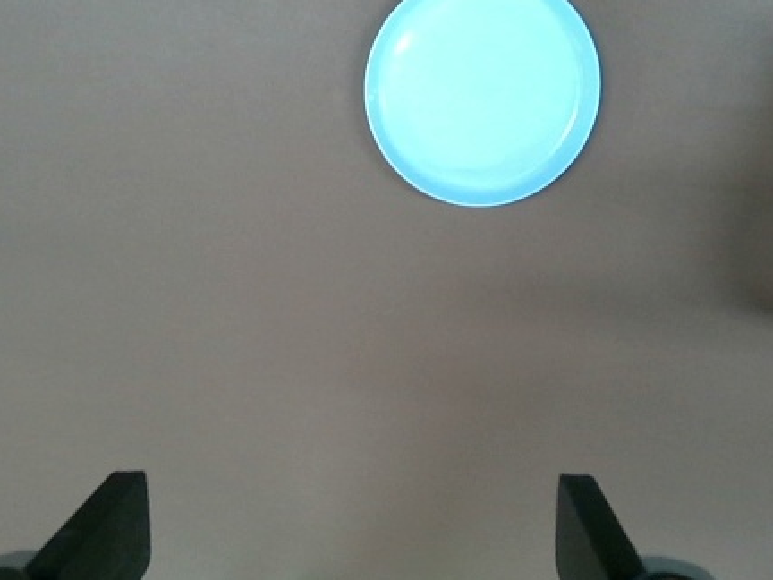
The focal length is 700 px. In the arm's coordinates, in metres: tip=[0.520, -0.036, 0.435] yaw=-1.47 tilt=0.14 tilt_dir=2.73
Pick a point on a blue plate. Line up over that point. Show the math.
Blue plate: pixel (480, 86)
Where the gripper would land: (419, 214)
Gap right in the picture ≈ 0.051 m
Gap up in the picture ≈ 0.105 m
Picture right, in the arm's axes = (cos(yaw), sin(yaw)) = (cos(-1.47), sin(-1.47)) = (0.101, -0.995)
Picture up, in the arm's axes = (-sin(yaw), cos(yaw)) = (0.995, 0.101)
Move = gap right × picture right + gap up × picture up = 0.051 × (0.101, -0.995) + 0.105 × (0.995, 0.101) = (0.110, -0.040) m
New position = tip + move = (0.520, -0.036) + (0.110, -0.040) = (0.630, -0.076) m
Distance to move = √(0.110² + (-0.040)²) = 0.117 m
Already lined up (within 0.02 m)? 0.117 ≥ 0.02, so no
